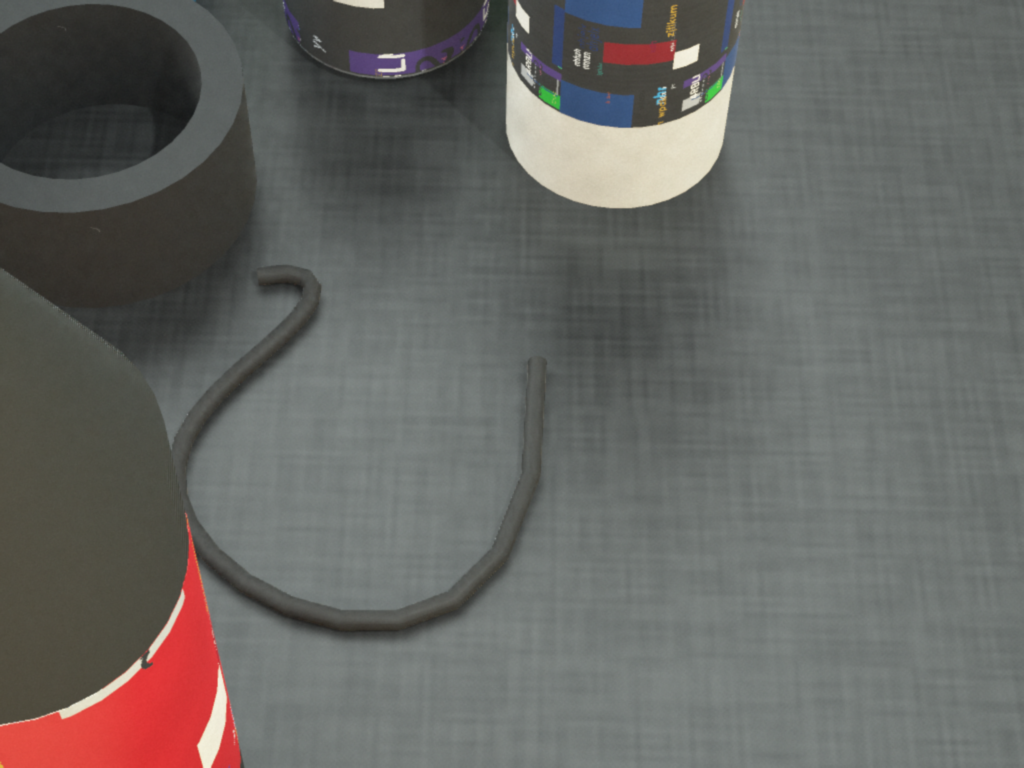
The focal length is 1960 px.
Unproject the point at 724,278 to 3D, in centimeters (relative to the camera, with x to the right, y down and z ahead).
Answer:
(7.0, -3.5, 64.6)

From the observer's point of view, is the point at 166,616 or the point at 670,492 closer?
the point at 166,616

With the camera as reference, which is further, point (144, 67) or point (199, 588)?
point (144, 67)

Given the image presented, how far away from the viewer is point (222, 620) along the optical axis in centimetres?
57.0

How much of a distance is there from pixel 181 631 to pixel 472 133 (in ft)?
1.006

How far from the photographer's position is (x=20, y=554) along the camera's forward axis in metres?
0.353

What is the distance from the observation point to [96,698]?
0.394 metres

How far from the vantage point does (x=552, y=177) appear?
2.166 feet

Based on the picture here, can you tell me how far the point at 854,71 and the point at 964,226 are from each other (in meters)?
0.077

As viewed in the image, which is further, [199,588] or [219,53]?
[219,53]

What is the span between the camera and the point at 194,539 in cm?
58.0

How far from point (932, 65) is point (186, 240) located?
0.900ft

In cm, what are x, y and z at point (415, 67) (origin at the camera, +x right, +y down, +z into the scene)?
(-3.4, -11.1, 68.7)

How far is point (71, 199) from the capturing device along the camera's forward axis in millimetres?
598

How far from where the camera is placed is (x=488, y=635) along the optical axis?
0.569 m

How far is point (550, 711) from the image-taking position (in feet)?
1.823

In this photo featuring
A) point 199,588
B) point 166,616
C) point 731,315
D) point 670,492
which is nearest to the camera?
point 166,616

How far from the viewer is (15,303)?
34.4cm

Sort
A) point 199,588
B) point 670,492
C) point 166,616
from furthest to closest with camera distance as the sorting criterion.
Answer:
point 670,492
point 199,588
point 166,616

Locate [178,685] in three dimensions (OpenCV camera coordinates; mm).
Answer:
(-72, 65, 422)

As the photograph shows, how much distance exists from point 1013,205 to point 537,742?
0.257 m

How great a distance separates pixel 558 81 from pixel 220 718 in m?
0.250

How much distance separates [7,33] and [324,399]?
0.529 ft
